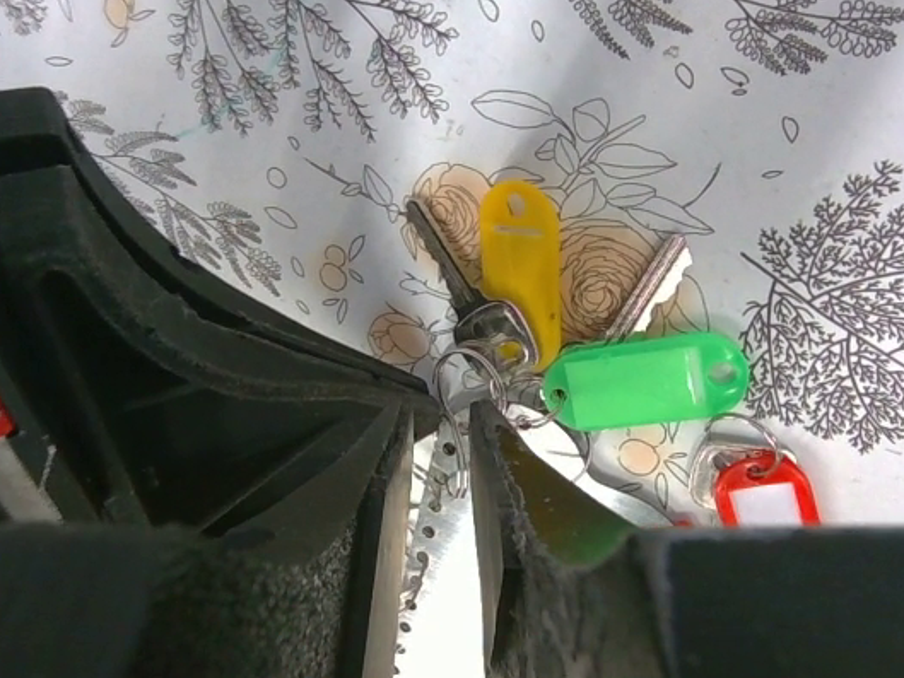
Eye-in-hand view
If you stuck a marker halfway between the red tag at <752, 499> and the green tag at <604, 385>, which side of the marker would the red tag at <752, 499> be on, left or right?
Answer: Right.
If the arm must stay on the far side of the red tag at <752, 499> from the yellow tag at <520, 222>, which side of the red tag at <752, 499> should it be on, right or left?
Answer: Right.
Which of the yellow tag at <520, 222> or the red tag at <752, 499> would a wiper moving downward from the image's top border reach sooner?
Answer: The yellow tag.
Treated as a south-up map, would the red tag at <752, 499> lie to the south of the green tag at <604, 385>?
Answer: No.
